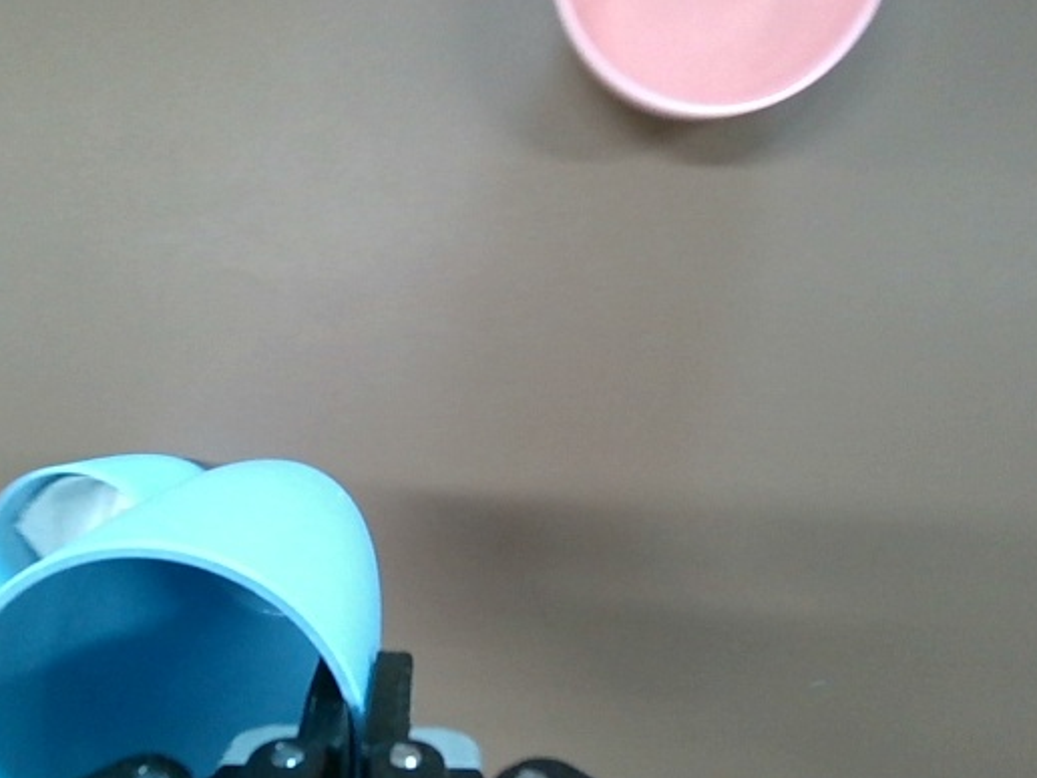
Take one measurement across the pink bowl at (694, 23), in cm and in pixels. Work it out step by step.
Physical size ≈ 12.2 cm
Edges: (563, 25), (867, 25)
Size in the image = 867 - 563 = 304 px
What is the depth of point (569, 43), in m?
0.38
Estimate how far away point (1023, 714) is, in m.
0.39
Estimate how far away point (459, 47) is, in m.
0.38
